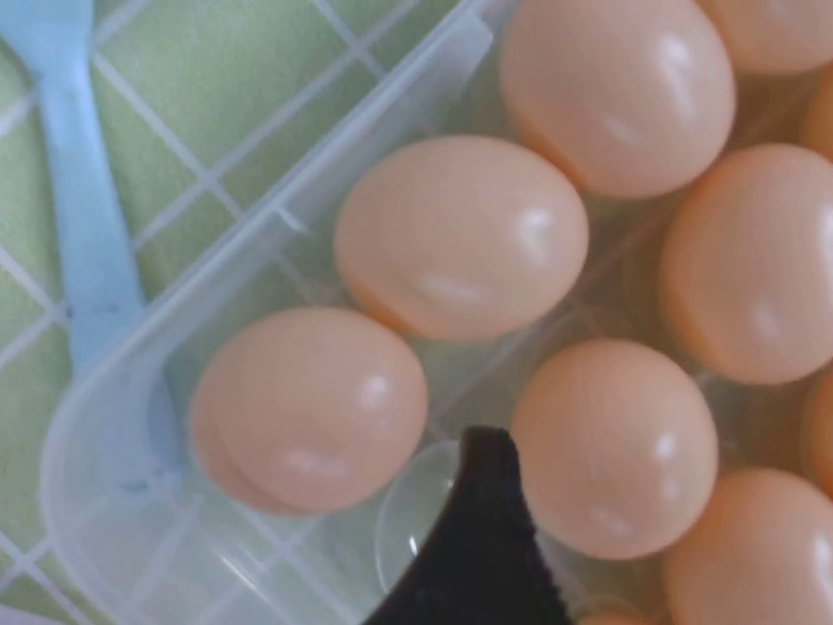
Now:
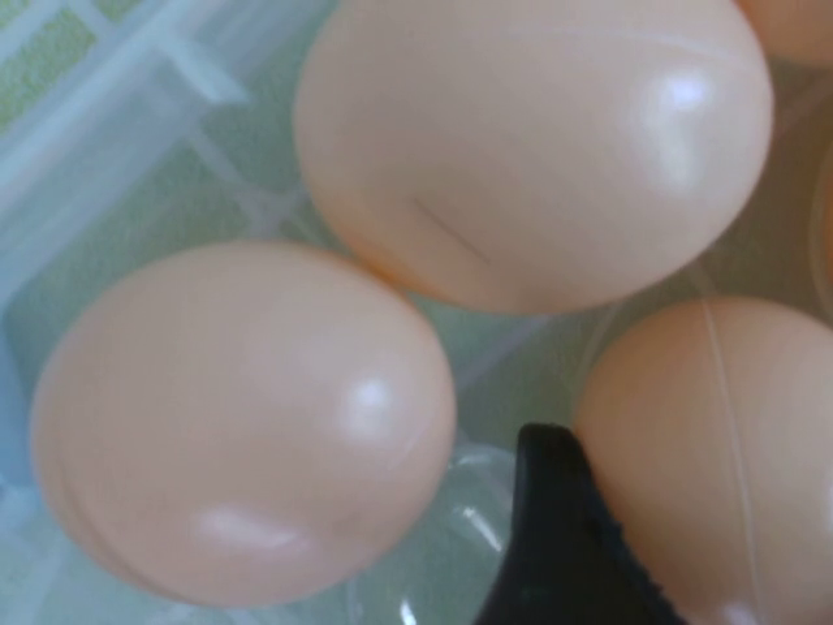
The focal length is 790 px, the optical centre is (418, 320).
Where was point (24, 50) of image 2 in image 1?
[182, 214]
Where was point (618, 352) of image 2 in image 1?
[541, 374]
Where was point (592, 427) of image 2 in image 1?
[526, 420]
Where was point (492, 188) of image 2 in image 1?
[446, 273]
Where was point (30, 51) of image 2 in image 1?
[186, 215]
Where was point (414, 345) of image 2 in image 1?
[412, 367]
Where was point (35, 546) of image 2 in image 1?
[176, 530]
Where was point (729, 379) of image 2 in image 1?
[599, 382]
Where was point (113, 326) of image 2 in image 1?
[245, 358]
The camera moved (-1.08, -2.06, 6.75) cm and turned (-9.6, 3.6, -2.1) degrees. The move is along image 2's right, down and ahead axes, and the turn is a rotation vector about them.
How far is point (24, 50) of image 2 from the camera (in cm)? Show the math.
In image 1: (182, 214)
Lens distortion: small
With the camera's turn undone = (182, 214) rotated by (9.6, -3.6, 2.1) degrees = (123, 61)
Disparity in x = 123 − 24 = 99 px
Pixels from centre = 123 − 418 = -295 px
Depth = (focal length × move right − pixels from centre × move ahead) ÷ disparity = (790 × (-1.08) − (-295) × 6.75) ÷ 99 = (-853.2 − (-1991.25)) ÷ 99 = 1138.05 ÷ 99 = 11.5 cm
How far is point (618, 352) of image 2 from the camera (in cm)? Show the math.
In image 1: (541, 374)
Lens distortion: small
With the camera's turn undone = (541, 374) rotated by (9.6, -3.6, 2.1) degrees = (491, 245)
Disparity in x = 491 − 618 = -127 px
Pixels from centre = 491 − 418 = 73 px
Depth = (focal length × move right − pixels from centre × move ahead) ÷ disparity = (790 × (-1.08) − 73 × 6.75) ÷ (-127) = (-853.2 − 492.75) ÷ (-127) = -1345.95 ÷ (-127) = 10.6 cm
